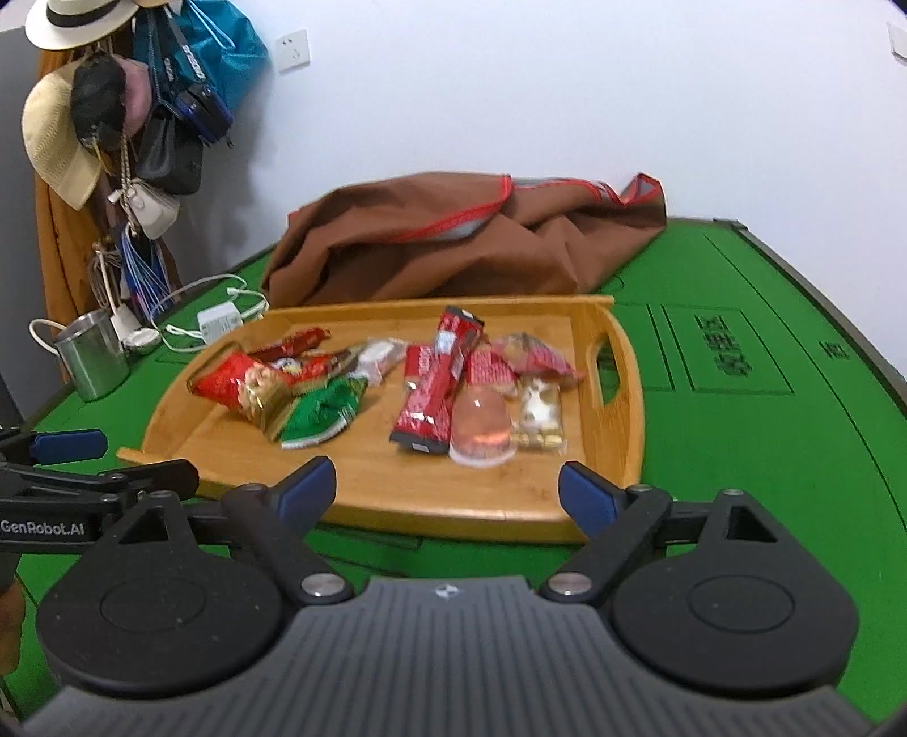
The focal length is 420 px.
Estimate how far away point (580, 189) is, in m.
0.488
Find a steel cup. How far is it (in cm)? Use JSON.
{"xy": [93, 355], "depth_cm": 38.0}
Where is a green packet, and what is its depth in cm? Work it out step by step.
Pixel: (318, 411)
Edge pixels: (311, 390), (336, 435)
Size in pixels = sqrt((336 - 311)^2 + (435 - 390)^2) = 51 px
Actual size: about 3.5 cm
Depth = focal length * actual size / size in pixels = 420 * 3.5 / 51 = 28.8 cm
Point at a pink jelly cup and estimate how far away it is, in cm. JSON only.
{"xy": [482, 427], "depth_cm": 23.9}
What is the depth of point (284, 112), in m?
0.814
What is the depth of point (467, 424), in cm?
24.3
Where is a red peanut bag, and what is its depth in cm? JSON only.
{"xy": [238, 389], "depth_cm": 28.6}
